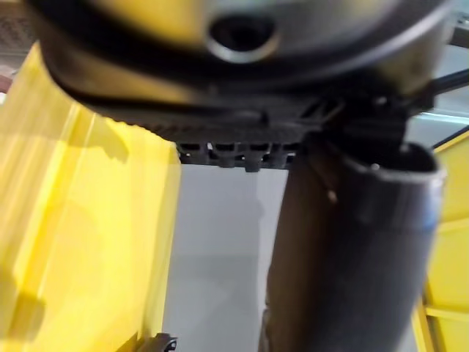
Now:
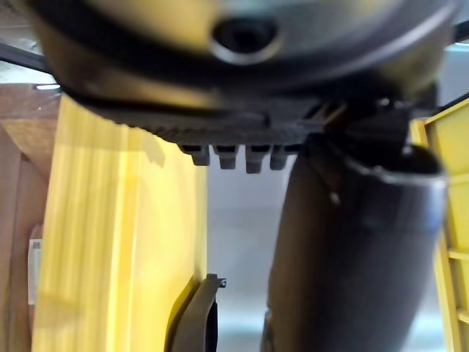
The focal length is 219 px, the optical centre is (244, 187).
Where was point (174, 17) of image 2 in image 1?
moved
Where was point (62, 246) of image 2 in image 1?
out of view
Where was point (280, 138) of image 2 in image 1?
on the gripper
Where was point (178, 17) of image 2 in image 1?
moved
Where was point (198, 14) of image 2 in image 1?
moved
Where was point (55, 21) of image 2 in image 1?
on the gripper
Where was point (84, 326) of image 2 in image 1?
out of view
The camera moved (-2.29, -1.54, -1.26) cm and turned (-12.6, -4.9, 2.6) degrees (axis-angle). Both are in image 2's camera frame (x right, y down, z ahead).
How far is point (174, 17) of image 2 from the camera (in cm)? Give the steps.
Match in image 1: it moved, so can't triangulate
Depth by eye ≈ 3.9 cm
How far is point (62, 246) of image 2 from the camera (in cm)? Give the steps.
Match in image 1: out of view, so can't triangulate
Depth by eye ≈ 13.8 cm
